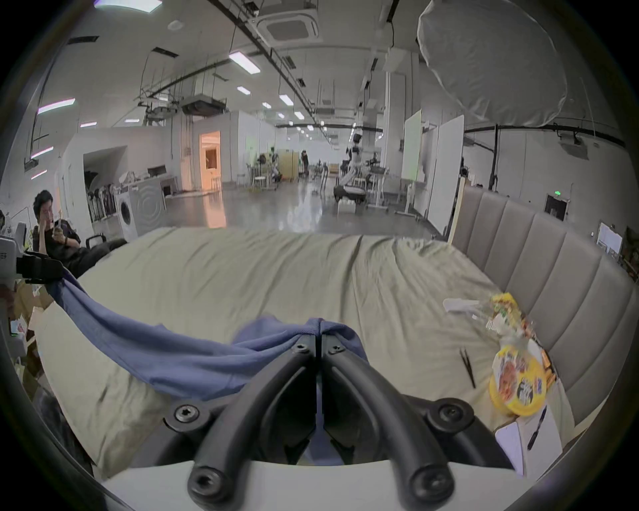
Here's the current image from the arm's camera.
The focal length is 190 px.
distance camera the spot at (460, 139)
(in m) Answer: 1.675 m.
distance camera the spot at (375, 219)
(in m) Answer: 3.122 m.
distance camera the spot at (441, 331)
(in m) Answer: 0.396 m.
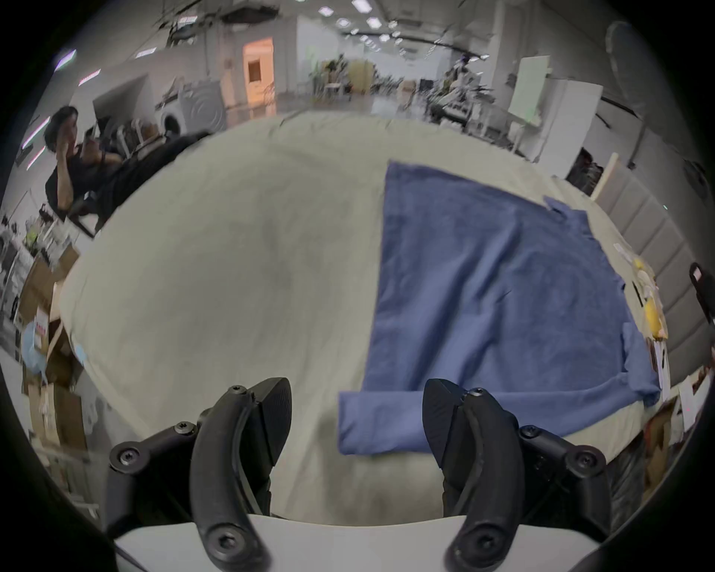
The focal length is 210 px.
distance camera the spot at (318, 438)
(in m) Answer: 0.124 m.
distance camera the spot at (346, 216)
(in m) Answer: 0.253 m.
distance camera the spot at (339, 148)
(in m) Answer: 0.401 m.
